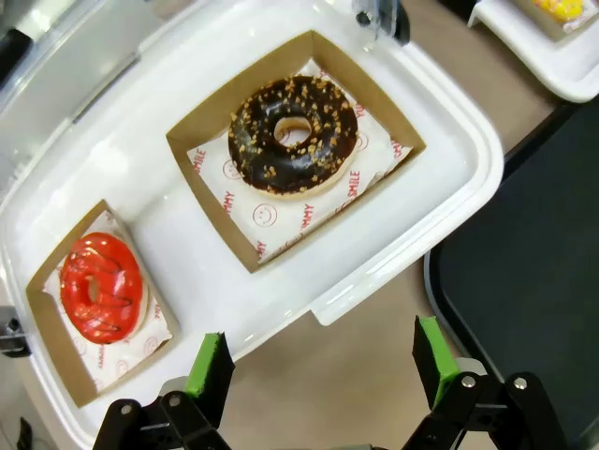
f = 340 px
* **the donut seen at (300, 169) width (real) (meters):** 0.091
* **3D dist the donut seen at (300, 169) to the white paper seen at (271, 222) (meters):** 0.049
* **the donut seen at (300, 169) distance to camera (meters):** 0.220
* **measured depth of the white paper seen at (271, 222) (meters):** 0.247
